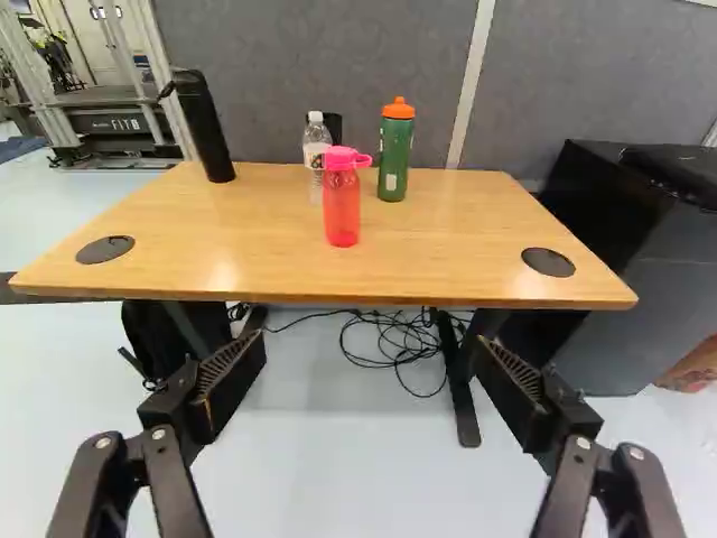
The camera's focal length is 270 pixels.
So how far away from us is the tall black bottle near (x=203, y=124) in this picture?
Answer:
64.3 cm
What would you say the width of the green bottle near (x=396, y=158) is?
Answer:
6.9 cm
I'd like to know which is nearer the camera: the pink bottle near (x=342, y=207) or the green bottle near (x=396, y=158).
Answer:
the pink bottle
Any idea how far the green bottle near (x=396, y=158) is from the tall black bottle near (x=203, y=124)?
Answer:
47.6 cm
